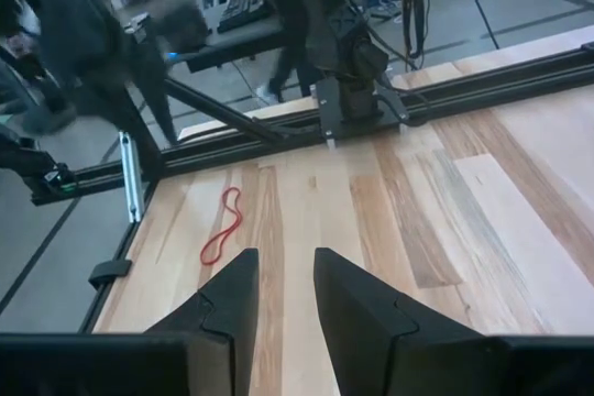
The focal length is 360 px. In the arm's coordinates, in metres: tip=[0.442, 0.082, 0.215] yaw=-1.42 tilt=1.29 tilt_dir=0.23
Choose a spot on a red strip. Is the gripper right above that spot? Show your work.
Red strip: at (233, 210)
Going straight down, the gripper lands: below the image
Gap right in the image ≈ -0.103 m
Gap up in the image ≈ 0.322 m
Image right, in the arm's axes = (cos(yaw), sin(yaw)) = (cos(-1.42), sin(-1.42)) = (0.150, -0.989)
Image up, in the arm's axes = (-sin(yaw), cos(yaw)) = (0.989, 0.150)
Move = gap right * image right + gap up * image up = -0.103 * (0.150, -0.989) + 0.322 * (0.989, 0.150) = (0.303, 0.150) m
Goal = tip + move = (0.442, 0.082) + (0.303, 0.150) = (0.745, 0.232) m
Length of the move = sqrt(0.303^2 + 0.150^2) = 0.338 m
Lined up (within 0.02 m)? 0.338 >= 0.02, so no
